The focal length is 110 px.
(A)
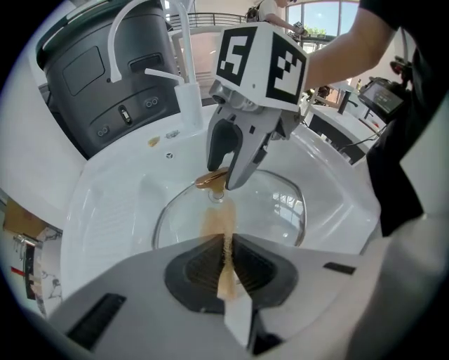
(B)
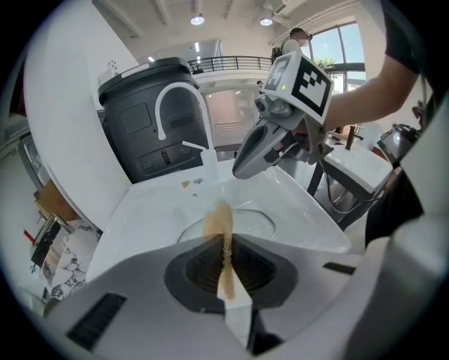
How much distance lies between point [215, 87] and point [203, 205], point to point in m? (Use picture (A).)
0.281 m.

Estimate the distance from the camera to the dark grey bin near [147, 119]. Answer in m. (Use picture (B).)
0.416 m.

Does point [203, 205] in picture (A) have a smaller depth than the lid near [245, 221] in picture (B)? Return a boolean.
True

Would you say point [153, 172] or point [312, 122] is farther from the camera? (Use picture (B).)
Point [153, 172].

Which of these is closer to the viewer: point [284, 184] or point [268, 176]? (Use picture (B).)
Point [284, 184].

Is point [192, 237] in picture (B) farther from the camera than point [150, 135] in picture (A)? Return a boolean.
True

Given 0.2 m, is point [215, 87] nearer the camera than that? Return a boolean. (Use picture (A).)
True

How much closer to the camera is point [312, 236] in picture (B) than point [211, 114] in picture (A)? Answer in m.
0.111 m.

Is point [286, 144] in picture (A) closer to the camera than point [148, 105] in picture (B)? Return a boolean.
True

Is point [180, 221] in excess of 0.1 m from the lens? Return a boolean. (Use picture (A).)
True

